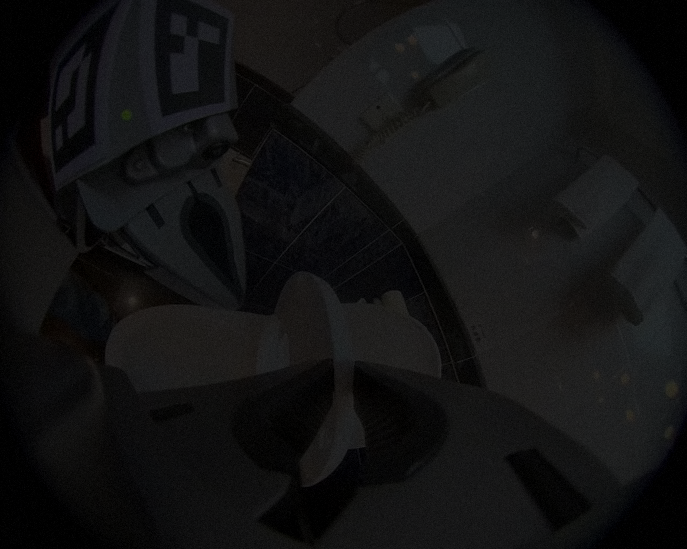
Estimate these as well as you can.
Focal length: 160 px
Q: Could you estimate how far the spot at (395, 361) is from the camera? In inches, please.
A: 12.2 inches
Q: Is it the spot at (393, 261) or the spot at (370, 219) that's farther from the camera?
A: the spot at (393, 261)
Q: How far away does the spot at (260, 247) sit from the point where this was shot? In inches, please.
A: 21.4 inches
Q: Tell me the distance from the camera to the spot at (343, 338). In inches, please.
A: 4.6 inches
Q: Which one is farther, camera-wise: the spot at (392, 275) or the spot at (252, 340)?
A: the spot at (392, 275)
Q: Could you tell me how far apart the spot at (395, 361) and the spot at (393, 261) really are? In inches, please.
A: 16.5 inches
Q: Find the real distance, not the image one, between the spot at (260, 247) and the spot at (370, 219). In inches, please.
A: 15.8 inches
